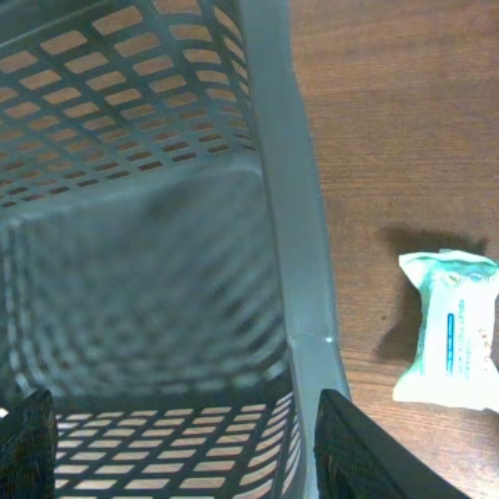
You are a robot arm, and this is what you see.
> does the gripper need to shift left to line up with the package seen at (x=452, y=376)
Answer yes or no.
no
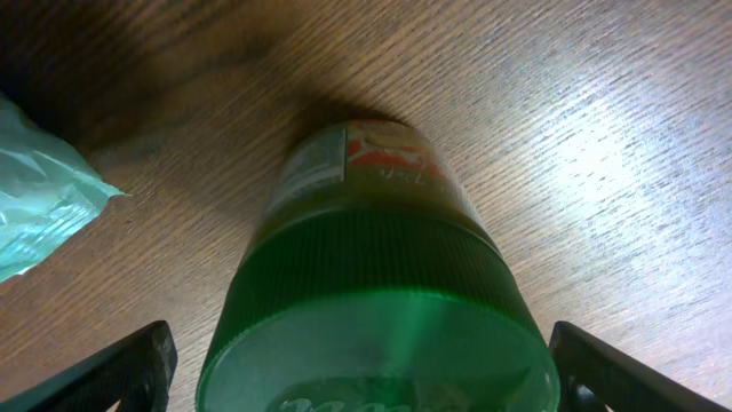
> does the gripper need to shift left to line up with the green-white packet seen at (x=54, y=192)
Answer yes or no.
yes
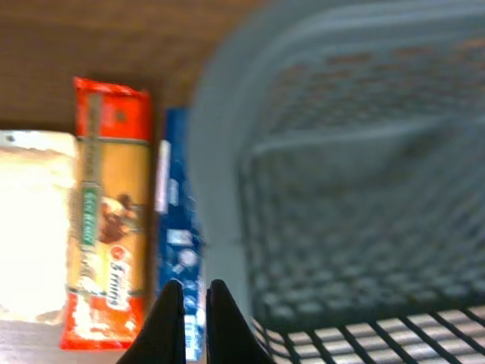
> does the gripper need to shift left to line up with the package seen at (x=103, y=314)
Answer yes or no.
yes
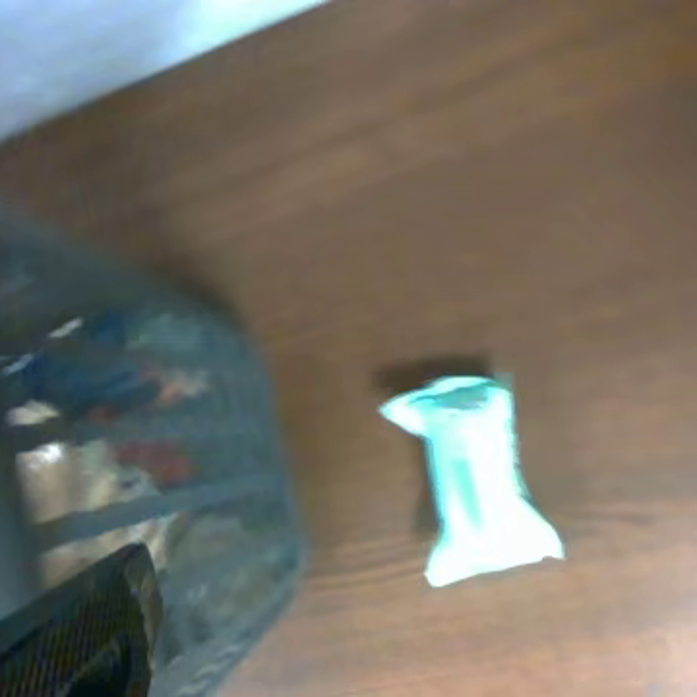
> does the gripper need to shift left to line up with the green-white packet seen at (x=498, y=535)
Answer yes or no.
no
